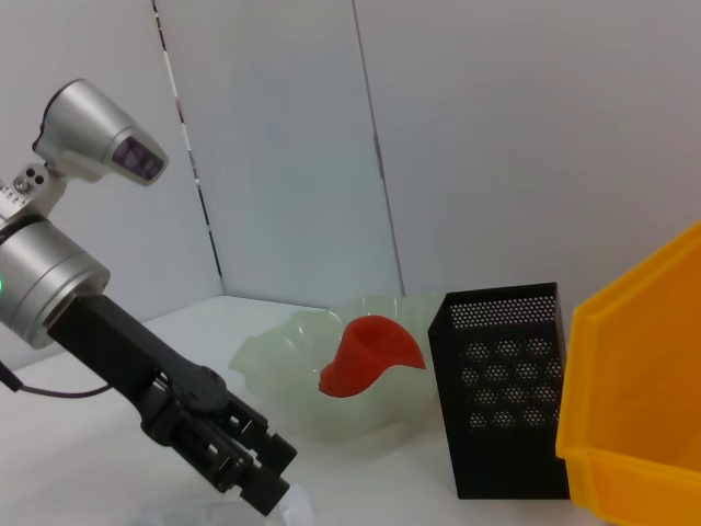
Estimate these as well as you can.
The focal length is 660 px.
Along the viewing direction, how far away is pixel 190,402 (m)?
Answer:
The depth is 0.371m.
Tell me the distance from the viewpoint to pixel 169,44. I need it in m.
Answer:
I'd estimate 0.941m.
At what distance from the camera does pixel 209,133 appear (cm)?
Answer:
Somewhere near 93.1cm.
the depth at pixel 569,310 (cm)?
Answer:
58.0cm, roughly.
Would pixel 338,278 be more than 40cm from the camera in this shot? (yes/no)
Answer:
yes
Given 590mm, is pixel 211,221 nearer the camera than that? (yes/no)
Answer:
no
